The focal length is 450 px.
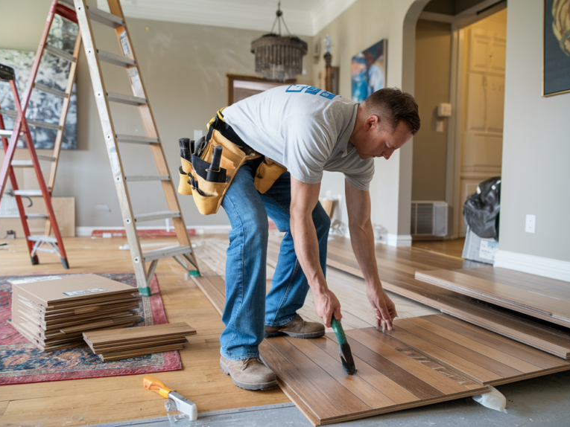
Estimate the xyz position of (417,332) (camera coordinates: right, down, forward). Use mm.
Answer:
(562, 504, 1902)

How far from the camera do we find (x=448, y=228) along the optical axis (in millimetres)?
4977

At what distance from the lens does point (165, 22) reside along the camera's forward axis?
578cm

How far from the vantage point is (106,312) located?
1884 mm

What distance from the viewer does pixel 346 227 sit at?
511 centimetres

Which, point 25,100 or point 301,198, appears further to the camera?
point 25,100

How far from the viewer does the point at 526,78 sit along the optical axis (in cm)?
288

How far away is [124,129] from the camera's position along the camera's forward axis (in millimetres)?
5599

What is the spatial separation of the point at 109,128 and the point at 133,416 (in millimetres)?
1783

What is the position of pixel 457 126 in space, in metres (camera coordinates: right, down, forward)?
(1.83, -0.92, 4.76)

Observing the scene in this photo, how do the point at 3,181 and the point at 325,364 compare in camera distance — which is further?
the point at 3,181

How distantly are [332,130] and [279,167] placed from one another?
14.0 inches

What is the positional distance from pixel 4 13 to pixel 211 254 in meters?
3.96

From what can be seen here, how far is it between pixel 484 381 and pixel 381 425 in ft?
1.34

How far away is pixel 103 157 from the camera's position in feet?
18.3

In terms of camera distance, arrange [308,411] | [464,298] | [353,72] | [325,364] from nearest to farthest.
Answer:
1. [308,411]
2. [325,364]
3. [464,298]
4. [353,72]

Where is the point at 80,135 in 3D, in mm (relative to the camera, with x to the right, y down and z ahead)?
(-2549, -978, 5486)

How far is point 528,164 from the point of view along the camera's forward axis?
286 cm

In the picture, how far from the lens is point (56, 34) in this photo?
5.36 metres

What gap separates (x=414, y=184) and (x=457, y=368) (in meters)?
3.41

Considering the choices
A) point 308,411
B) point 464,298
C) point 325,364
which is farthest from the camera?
point 464,298

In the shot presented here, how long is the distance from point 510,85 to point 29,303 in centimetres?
308

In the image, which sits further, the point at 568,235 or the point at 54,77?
the point at 54,77
